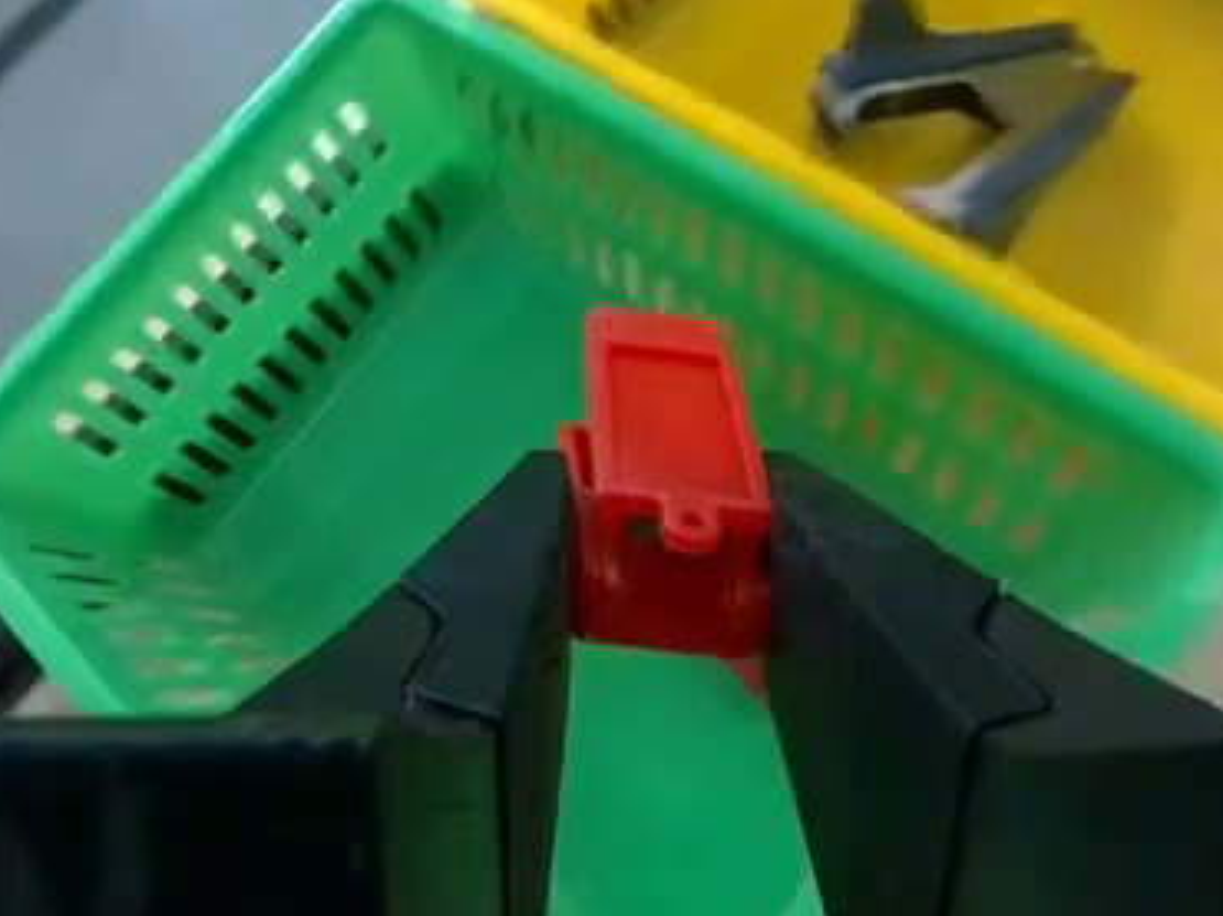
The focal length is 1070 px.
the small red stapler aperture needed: 1.8 cm
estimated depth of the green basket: 20.2 cm
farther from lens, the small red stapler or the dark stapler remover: the dark stapler remover
